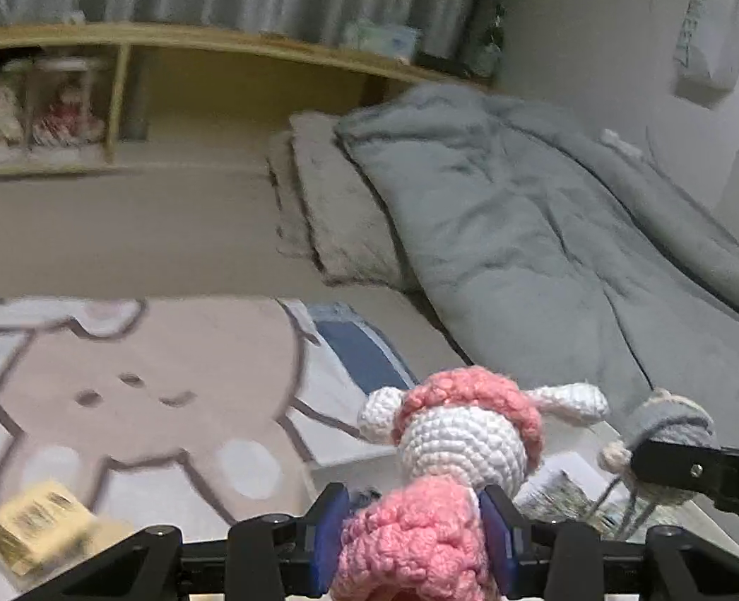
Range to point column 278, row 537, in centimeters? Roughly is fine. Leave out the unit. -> 10
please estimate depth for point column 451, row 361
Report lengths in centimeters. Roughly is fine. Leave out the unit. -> 66
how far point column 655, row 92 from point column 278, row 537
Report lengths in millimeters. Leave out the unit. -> 1233
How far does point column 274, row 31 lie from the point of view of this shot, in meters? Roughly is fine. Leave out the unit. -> 1.20
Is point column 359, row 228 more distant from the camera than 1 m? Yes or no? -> no
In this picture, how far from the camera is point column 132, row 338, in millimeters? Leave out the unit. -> 510
